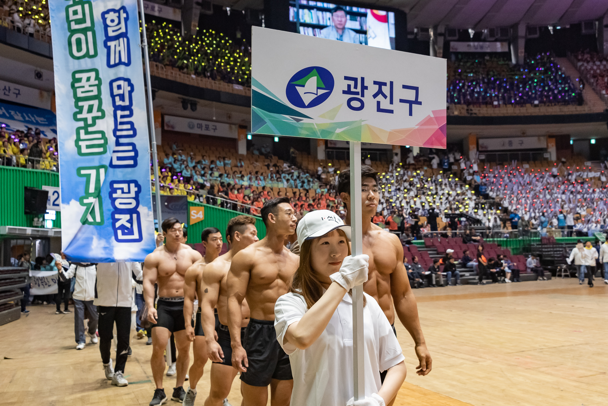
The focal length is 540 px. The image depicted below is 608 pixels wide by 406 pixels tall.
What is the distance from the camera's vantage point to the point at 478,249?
71.9 ft

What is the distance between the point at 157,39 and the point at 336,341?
2752 centimetres

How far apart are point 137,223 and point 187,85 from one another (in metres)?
20.9

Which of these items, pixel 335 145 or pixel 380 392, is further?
pixel 335 145

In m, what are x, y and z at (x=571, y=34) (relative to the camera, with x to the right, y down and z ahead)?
(18.31, -11.52, 36.74)

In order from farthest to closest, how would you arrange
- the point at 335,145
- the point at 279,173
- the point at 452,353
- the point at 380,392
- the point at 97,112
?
the point at 335,145 → the point at 279,173 → the point at 452,353 → the point at 97,112 → the point at 380,392

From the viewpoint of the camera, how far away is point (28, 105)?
23139 millimetres

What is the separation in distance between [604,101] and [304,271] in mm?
36954

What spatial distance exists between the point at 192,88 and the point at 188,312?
71.0 feet

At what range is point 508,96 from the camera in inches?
1362

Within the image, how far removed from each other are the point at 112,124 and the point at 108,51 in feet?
2.75

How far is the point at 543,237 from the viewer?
25587 millimetres

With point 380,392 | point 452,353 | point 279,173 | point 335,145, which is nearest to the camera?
point 380,392

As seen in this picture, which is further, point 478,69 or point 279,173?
point 478,69

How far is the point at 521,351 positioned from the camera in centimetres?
765

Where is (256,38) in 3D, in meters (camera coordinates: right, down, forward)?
(-0.17, -0.61, 2.01)

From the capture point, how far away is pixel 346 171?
3.69 meters

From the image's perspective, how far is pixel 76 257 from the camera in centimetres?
552

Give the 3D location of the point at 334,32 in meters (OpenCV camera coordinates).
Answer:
(1.66, -9.22, 29.39)

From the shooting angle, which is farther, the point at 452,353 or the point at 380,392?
the point at 452,353

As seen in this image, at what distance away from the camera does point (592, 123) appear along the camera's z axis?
33.7m

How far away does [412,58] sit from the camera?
230cm

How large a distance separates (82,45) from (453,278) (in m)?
18.4
